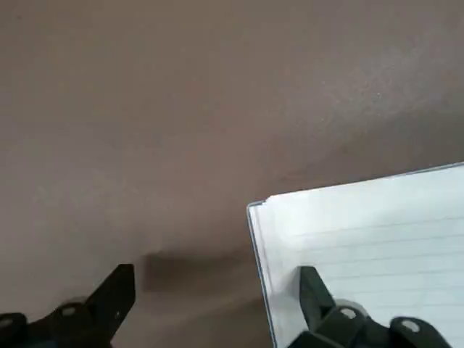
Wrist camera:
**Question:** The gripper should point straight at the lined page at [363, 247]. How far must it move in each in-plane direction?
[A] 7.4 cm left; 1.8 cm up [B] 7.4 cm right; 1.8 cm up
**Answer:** [B]

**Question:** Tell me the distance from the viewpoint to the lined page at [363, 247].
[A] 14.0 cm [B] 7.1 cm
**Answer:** [A]

